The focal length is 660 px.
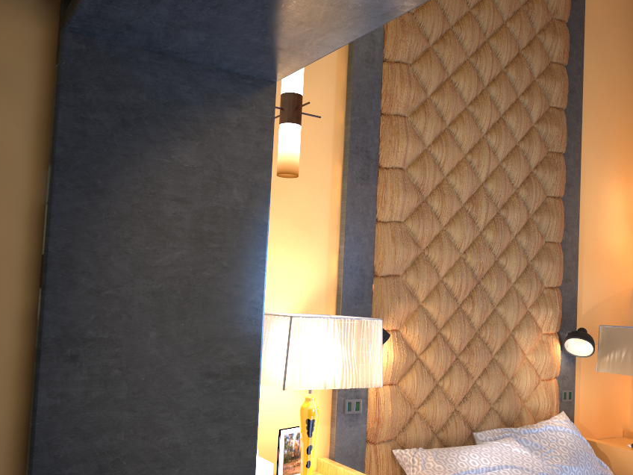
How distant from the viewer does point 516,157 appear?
4108 mm

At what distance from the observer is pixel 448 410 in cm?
371

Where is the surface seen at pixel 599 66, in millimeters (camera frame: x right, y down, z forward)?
(2003, -1210, 4747)

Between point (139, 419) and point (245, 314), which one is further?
point (245, 314)

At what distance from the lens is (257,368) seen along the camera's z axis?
182cm

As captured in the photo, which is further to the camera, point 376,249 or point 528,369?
point 528,369

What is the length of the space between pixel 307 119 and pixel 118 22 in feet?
6.36

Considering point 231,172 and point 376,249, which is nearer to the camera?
point 231,172

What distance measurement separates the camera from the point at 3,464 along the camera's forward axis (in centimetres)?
150

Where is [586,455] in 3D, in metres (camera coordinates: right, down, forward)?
(1.57, 1.27, 3.82)

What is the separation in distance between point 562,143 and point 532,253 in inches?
30.8

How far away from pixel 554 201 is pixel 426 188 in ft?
3.57

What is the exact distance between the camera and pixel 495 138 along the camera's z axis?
158 inches

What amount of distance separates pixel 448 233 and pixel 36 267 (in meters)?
2.66

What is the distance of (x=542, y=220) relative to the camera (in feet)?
13.8

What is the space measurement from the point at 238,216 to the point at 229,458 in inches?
25.7

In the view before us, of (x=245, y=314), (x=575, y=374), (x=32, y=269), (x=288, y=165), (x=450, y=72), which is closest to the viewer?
(x=32, y=269)

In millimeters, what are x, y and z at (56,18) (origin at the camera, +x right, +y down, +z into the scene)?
(-634, -533, 1629)

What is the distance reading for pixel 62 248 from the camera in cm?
157

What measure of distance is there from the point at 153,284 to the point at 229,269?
0.22 meters

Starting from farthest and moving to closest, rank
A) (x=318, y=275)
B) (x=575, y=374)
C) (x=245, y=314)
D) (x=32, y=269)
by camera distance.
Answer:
(x=575, y=374), (x=318, y=275), (x=245, y=314), (x=32, y=269)

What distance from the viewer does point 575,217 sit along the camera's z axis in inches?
175

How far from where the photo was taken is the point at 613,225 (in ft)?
15.6
